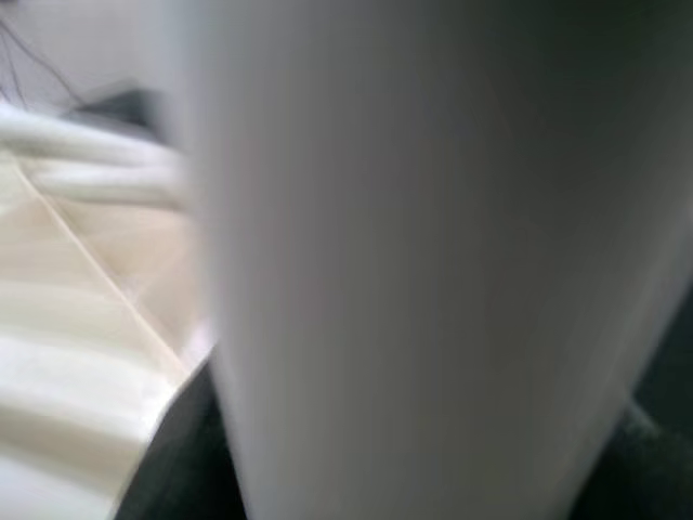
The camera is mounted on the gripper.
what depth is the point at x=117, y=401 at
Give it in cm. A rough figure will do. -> approximately 19 cm
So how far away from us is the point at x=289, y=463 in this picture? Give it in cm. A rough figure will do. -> approximately 7 cm
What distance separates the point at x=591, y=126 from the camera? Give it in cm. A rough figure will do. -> approximately 4 cm
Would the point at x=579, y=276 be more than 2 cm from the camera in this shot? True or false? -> true
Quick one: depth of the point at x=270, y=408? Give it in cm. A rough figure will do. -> approximately 7 cm
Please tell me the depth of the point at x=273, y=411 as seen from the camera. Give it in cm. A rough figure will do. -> approximately 6 cm
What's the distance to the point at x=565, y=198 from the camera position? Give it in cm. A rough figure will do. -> approximately 5 cm
